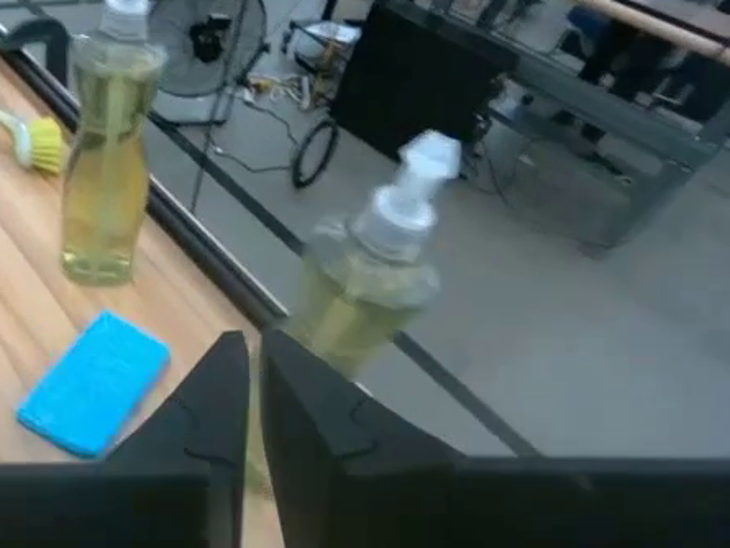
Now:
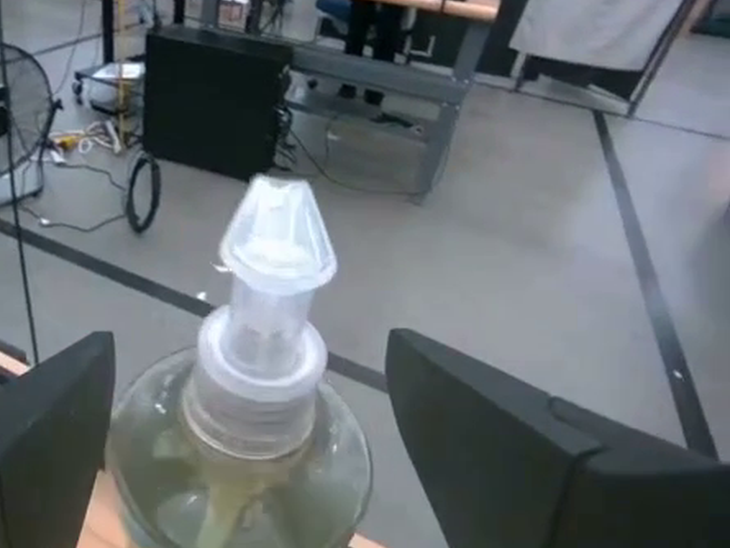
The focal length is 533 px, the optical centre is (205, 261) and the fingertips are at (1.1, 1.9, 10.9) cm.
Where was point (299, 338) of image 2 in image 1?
[423, 204]
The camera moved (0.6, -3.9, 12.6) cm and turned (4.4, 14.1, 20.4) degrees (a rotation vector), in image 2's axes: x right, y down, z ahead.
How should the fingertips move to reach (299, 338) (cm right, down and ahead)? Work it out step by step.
Same point in image 1: (423, 204)
Lens distortion: small
Without the rotation = (423, 204) rotated by (-4.4, -14.1, -20.4) degrees = (259, 202)
Disparity in y = 202 - 338 = -136 px
Pixels from centre = 202 - 261 = -59 px
Depth = (focal length * move down - pixels from centre * move ahead) / disparity = (533 * (-3.9) - (-59) * 12.6) / (-136) = (-2078.7 - (-743.4)) / (-136) = -1335.3 / (-136) = 9.8 cm
Right of the camera = (x - centre x) * depth / focal length = (299 - 205) * 9.8 / 533 = 1.7 cm
Down from the camera = (y - centre y) * depth / focal length = (338 - 261) * 9.8 / 533 = 1.4 cm
From the fingertips = (right, down, depth) - fingertips = (1.7, 1.4, 9.8) - (1.1, 1.9, 10.9) = (0.6, -0.5, -1.1) cm
Would closing now pinch that exact spot? yes
